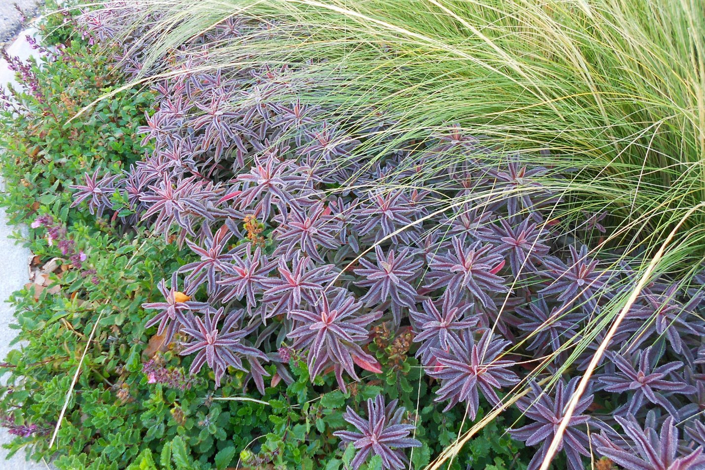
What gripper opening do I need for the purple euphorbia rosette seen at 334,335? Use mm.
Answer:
93
